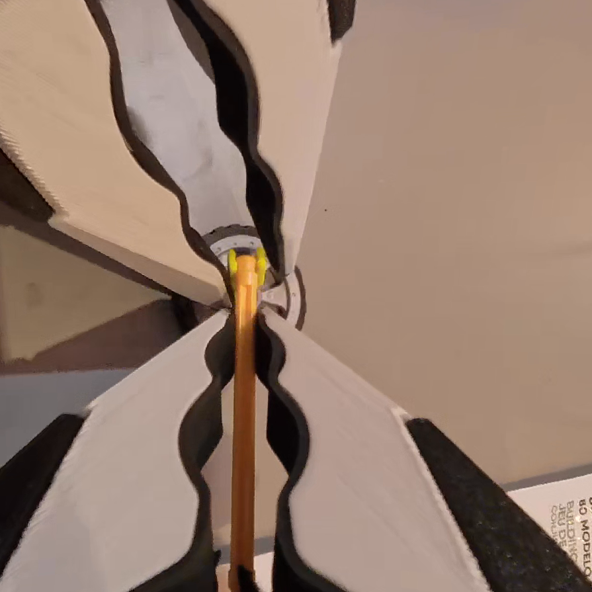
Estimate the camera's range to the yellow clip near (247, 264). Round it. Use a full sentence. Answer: The yellow clip near (247, 264) sits 0.14 m from the camera.
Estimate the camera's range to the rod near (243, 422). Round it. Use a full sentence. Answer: The rod near (243, 422) sits 0.12 m from the camera.
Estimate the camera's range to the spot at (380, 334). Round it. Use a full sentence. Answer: The spot at (380, 334) sits 0.20 m from the camera.
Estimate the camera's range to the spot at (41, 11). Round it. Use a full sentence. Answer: The spot at (41, 11) sits 0.08 m from the camera.
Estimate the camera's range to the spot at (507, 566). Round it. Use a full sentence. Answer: The spot at (507, 566) sits 0.07 m from the camera.
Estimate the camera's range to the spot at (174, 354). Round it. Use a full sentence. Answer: The spot at (174, 354) sits 0.11 m from the camera.
